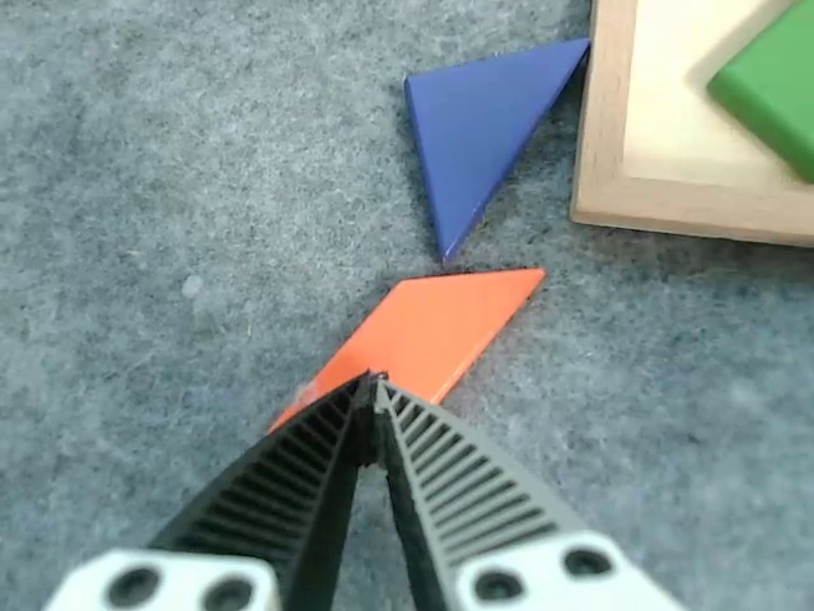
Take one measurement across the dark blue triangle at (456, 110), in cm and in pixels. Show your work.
Physical size ≈ 3.3 cm
Edges: (408, 77), (519, 152)
Apparent size = √((519 - 408)² + (152 - 77)²) = 134 px
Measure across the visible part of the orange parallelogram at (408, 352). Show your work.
Physical size ≈ 2.5 cm
Edges: (368, 316), (449, 389)
Apparent size = √((449 - 368)² + (389 - 316)²) = 109 px
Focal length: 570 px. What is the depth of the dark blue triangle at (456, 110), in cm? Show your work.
Distance = focal length × physical size / apparent size = 570 × 3.3 / 134 = 14.0 cm
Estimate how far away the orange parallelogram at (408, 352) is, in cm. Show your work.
Distance = focal length × physical size / apparent size = 570 × 2.5 / 109 = 13.1 cm
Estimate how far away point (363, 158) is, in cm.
15.0
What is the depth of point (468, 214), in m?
0.137
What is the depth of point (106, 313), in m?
0.150
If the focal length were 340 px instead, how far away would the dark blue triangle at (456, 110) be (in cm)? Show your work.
Distance = focal length × physical size / apparent size = 340 × 3.3 / 134 = 8.4 cm
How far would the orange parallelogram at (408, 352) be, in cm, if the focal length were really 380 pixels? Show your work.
Distance = focal length × physical size / apparent size = 380 × 2.5 / 109 = 8.7 cm
